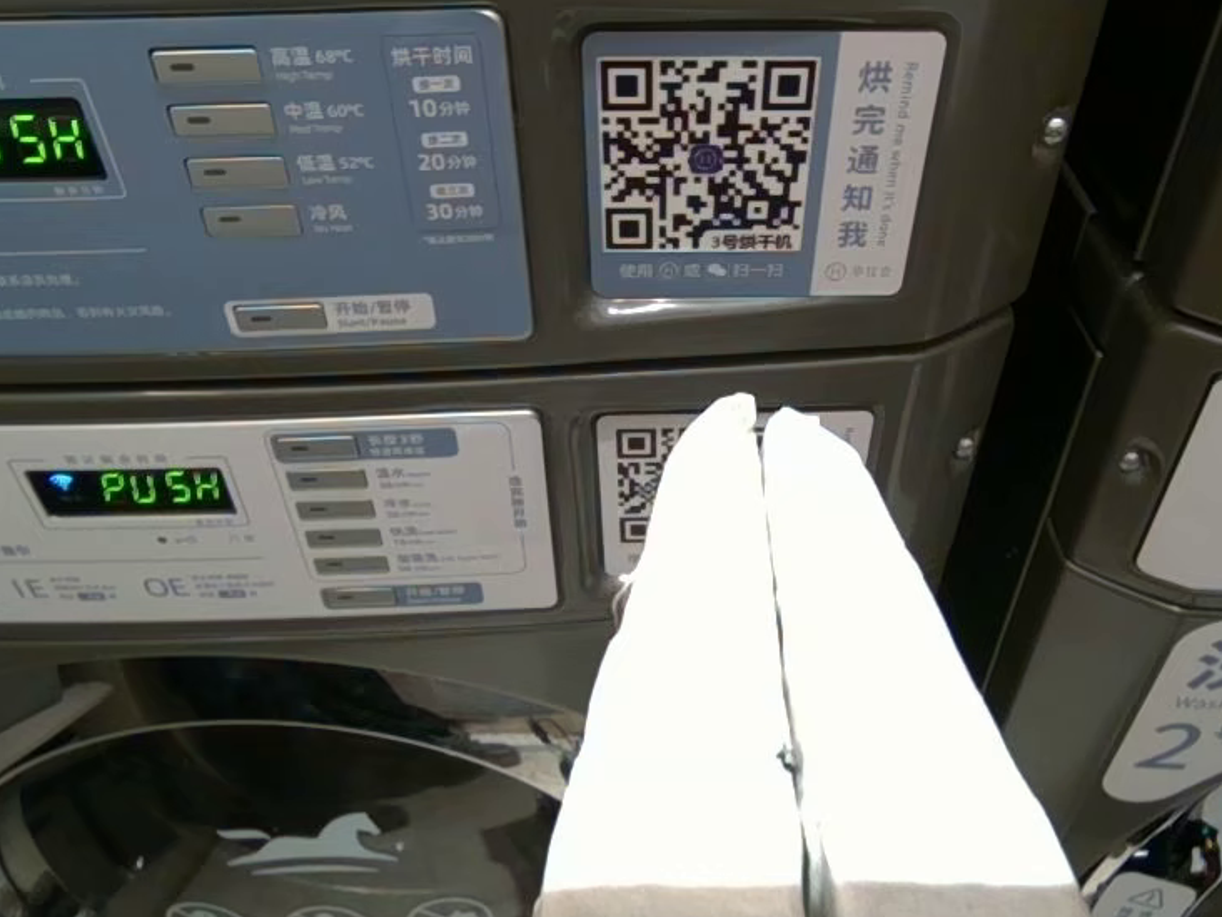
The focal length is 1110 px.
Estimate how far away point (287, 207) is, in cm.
31.3
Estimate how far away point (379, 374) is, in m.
0.36
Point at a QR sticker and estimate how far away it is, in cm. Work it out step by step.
Position in the image: (705, 117)
Edges: (603, 154), (813, 154)
Apparent size = 813 - 603 = 210 px
Real size ≈ 6.1 cm
Distance from the camera = focal length * real size / apparent size = 1110 * 6.1 / 210 = 32.2 cm
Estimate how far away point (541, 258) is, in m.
0.33
